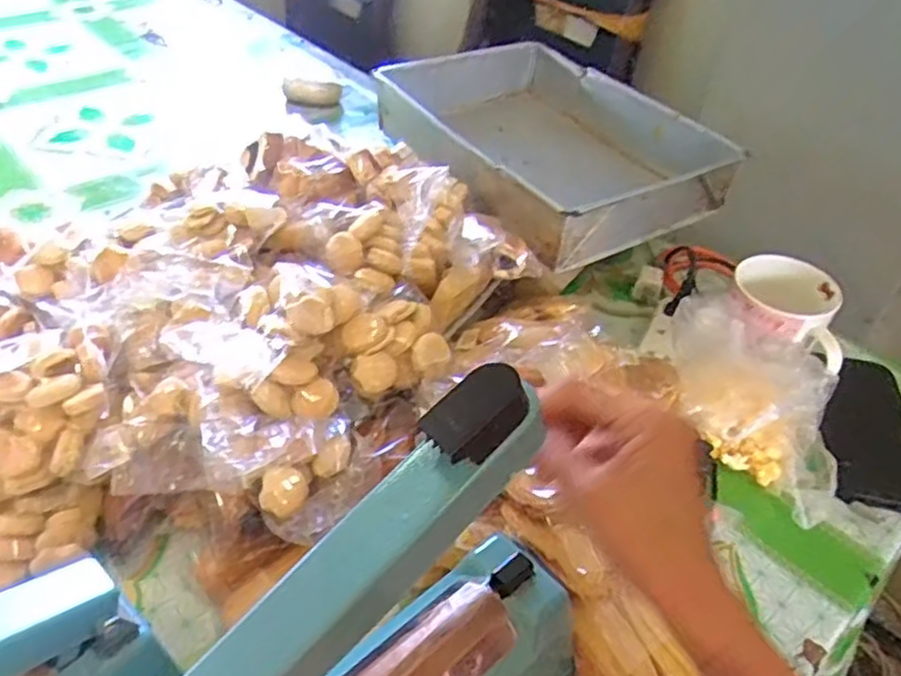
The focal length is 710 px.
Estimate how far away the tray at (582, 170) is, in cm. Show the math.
Opposite edges: (378, 67), (684, 226)
Real span ≈ 37.4 cm
Span in the image = √((684 - 378)² + (226 - 67)²) = 345 px
Depth = focal length × real span / span in the image = 710 × 37.4 / 345 = 77.0 cm
